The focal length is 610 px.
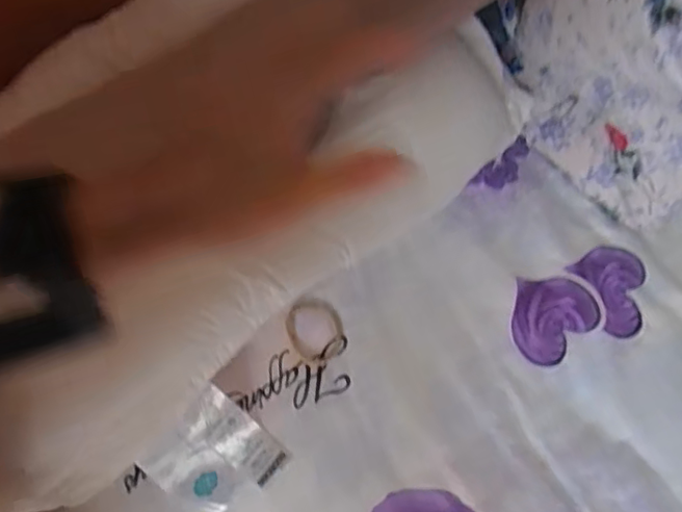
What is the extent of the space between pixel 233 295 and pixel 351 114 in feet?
0.622

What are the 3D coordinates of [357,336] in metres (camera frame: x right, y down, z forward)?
(0.015, 0.076, 0.574)

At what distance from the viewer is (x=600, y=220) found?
0.630 meters

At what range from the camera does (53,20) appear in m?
0.576

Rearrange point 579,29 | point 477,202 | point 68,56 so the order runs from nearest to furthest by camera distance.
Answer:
1. point 579,29
2. point 68,56
3. point 477,202

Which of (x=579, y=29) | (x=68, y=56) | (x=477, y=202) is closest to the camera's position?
(x=579, y=29)

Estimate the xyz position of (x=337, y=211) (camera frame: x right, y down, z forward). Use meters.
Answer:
(-0.003, -0.035, 0.484)

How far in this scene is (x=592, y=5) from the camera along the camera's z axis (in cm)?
48.4

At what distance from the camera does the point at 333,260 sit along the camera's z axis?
49.9 centimetres

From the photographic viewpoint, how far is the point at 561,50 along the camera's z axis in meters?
0.519

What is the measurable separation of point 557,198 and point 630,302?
0.131 metres

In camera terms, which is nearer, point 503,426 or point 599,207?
point 503,426

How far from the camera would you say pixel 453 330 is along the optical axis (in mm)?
576

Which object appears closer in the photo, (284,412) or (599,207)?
(284,412)

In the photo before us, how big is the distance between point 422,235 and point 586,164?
19.6cm

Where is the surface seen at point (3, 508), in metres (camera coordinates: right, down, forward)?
(-0.244, 0.182, 0.440)

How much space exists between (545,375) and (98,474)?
387 millimetres

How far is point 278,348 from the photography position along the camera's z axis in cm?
56.2

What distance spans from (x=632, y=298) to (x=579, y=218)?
0.322 ft

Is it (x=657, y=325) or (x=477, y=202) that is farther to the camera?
(x=477, y=202)

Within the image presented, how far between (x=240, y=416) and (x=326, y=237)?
174 millimetres

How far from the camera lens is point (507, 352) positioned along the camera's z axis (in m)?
0.563

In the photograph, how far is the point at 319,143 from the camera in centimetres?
52.1
